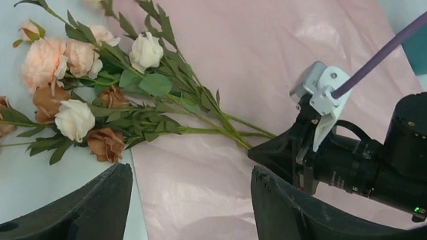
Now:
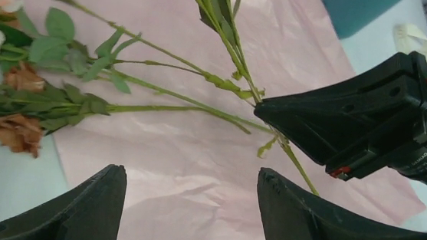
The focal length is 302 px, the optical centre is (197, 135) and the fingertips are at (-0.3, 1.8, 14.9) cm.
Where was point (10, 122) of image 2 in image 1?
[100, 134]
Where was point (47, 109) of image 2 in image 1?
[129, 125]
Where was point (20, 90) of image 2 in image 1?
[110, 108]
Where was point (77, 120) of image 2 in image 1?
[153, 137]
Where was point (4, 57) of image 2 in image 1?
[99, 82]
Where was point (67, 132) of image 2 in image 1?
[144, 148]
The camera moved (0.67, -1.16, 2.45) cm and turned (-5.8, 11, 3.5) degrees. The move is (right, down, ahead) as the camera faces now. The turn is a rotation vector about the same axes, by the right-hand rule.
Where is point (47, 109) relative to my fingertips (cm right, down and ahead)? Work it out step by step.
Match in image 1: (129, 125)
Lens distortion: small, but there's too little parallax to triangulate reliably
Depth by eye ~ 30.5 cm
Right of the camera ~ -15.3 cm
Down from the camera ~ -2.6 cm
Offset = (right, down, depth) - fingertips = (-15.3, -2.6, 30.5) - (-0.3, 1.8, 14.9) = (-15.0, -4.4, 15.6) cm
Between the fingers? no
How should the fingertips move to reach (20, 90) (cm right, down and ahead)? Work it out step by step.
Match in image 1: (110, 108)
Lens distortion: small, but there's too little parallax to triangulate reliably
Depth by eye ~ 28.9 cm
Right of the camera ~ -17.1 cm
Down from the camera ~ -4.3 cm
Offset = (right, down, depth) - fingertips = (-17.1, -4.3, 28.9) - (-0.3, 1.8, 14.9) = (-16.8, -6.1, 14.0) cm
Between the fingers? no
